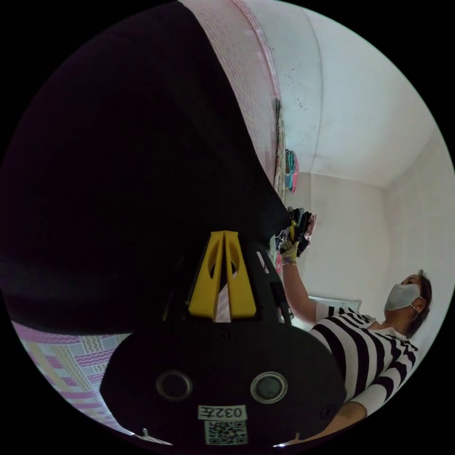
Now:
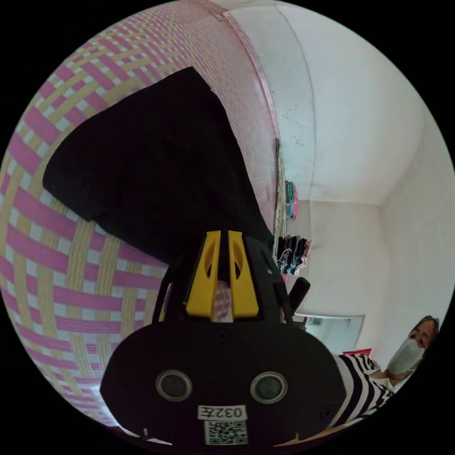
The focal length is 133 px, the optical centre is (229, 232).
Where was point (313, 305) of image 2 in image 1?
[312, 286]
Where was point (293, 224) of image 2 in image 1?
[291, 197]
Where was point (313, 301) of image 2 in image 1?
[312, 281]
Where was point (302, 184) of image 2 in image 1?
[304, 154]
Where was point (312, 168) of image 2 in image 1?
[316, 138]
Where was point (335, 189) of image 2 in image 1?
[339, 163]
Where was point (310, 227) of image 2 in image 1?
[310, 202]
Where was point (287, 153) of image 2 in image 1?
[288, 117]
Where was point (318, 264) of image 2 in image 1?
[317, 242]
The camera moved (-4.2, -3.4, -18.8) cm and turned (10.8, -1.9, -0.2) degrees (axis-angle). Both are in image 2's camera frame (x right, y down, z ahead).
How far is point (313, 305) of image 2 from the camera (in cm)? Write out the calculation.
In image 1: (312, 286)
Lens distortion: too large to triangulate
Depth ≈ 172.6 cm
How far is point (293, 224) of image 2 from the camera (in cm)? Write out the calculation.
In image 1: (291, 197)
Lens distortion: too large to triangulate
Depth ≈ 222.2 cm
